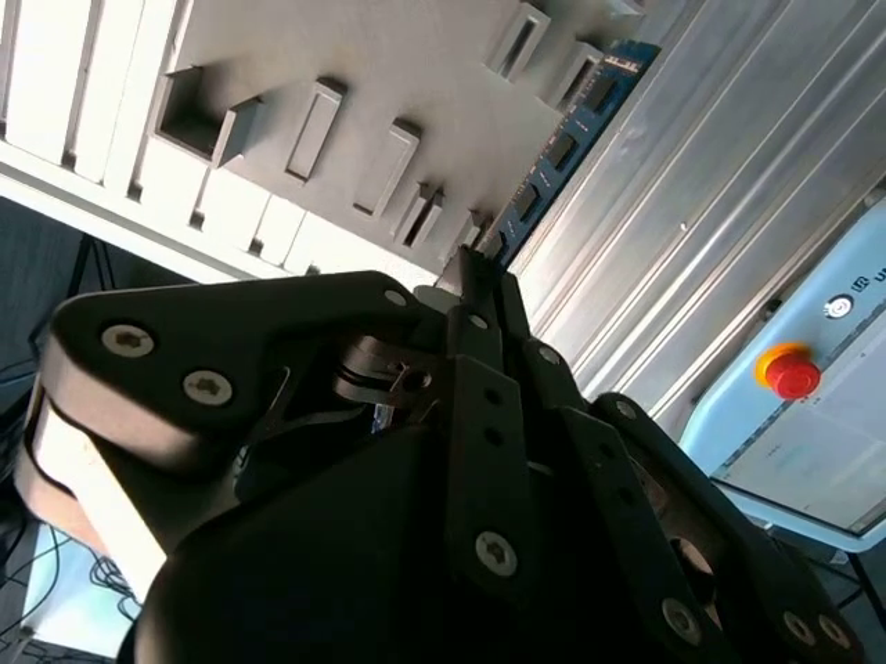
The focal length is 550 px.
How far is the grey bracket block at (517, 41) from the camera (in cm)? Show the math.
Actual span ≈ 1.7 cm
Opposite edges: (503, 33), (533, 50)
Span in pixels = √((533 - 503)² + (50 - 33)²) = 34 px
Depth = focal length · actual span / span in pixels = 550 · 1.7 / 34 = 27.5 cm
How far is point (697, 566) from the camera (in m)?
0.10
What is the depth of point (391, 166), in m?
0.31
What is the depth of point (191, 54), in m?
0.29
